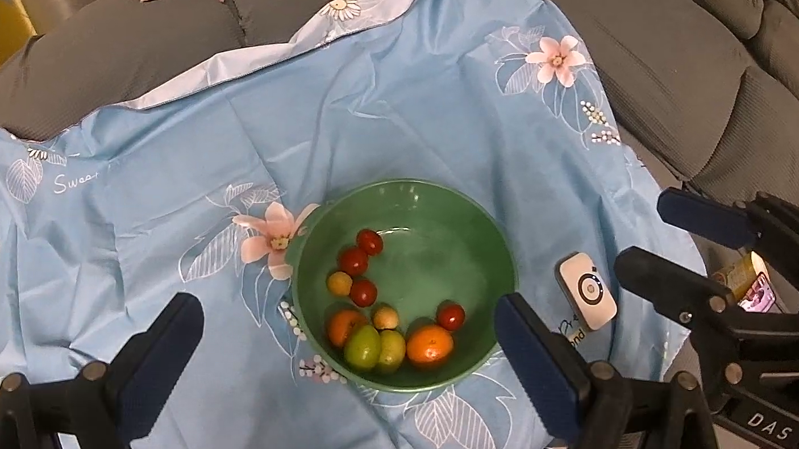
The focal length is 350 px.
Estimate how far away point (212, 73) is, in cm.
50.7
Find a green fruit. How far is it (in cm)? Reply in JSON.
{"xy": [362, 350], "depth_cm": 28.2}
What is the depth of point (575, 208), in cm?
42.1
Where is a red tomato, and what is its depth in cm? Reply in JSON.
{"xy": [352, 260], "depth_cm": 36.2}
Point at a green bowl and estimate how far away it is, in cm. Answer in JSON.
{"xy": [444, 250], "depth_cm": 38.2}
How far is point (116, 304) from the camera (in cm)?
32.4
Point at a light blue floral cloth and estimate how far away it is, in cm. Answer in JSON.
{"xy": [441, 73], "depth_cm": 57.4}
